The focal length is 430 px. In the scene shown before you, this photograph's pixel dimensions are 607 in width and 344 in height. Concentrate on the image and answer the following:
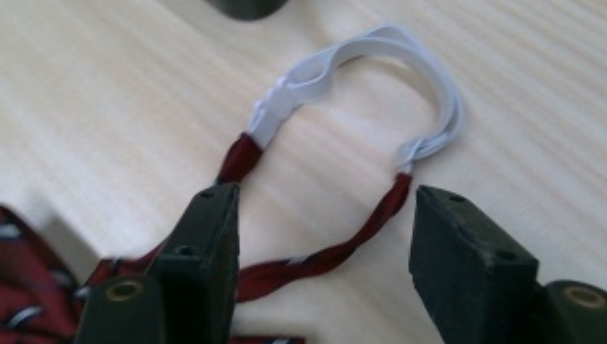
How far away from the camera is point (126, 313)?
0.060 meters

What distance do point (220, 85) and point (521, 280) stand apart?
0.446ft

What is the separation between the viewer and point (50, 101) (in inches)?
7.06

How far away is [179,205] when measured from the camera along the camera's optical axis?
0.540 ft

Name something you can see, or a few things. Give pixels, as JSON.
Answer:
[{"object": "white band", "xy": [391, 46]}]

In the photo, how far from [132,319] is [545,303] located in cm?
6.3

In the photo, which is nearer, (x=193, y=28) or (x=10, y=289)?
(x=10, y=289)

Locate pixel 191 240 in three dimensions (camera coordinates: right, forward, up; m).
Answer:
(-0.020, 0.075, -0.012)

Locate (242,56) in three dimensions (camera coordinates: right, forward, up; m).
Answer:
(-0.025, 0.177, 0.048)

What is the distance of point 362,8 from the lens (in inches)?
6.95

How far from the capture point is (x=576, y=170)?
0.155m

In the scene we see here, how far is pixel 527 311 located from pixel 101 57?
0.182 m

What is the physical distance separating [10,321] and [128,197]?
0.208 feet

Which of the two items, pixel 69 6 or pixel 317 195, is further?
pixel 69 6

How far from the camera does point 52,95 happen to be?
18.0 centimetres

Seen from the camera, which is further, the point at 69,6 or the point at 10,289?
the point at 69,6

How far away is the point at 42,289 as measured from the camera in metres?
0.152

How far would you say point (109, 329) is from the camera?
0.186 ft
